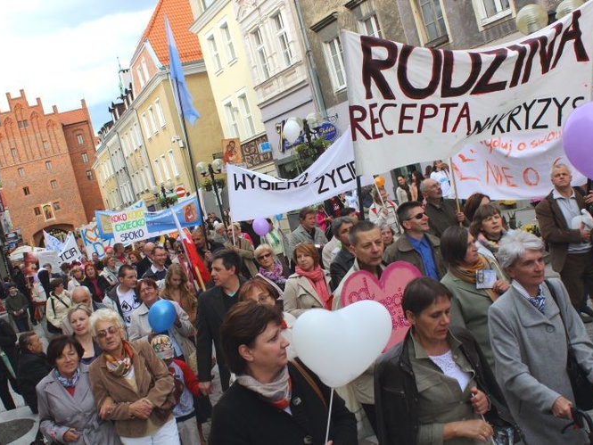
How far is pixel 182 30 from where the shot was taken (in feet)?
127

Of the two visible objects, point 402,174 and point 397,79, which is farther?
point 402,174

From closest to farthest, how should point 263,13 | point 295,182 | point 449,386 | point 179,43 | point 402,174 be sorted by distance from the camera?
point 449,386
point 295,182
point 402,174
point 263,13
point 179,43

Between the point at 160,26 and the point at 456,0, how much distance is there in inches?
1073

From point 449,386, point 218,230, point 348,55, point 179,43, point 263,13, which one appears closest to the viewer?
point 449,386

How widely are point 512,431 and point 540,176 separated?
3.42 m

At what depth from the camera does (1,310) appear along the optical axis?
20.1 m

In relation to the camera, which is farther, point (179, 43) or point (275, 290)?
point (179, 43)

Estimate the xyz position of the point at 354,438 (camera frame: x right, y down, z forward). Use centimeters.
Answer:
(27, 102, 301)

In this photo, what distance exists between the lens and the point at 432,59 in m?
5.10

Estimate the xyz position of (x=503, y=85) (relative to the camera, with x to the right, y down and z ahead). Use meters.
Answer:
(1.73, -1.15, 5.33)

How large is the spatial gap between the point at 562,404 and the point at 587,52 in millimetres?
3346

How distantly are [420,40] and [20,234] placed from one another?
6563 cm

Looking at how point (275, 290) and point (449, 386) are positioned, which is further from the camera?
point (275, 290)

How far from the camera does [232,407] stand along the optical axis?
2.73 meters

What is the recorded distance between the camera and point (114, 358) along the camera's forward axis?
458 cm

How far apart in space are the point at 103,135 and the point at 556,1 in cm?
5907

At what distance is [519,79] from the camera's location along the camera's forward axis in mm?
5352

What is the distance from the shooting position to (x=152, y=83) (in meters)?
39.9

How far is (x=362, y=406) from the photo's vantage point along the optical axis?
464 centimetres

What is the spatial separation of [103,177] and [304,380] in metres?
73.2

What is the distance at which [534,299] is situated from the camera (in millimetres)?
3561

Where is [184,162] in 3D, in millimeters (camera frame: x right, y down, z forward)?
(-6947, -3693, 38959)
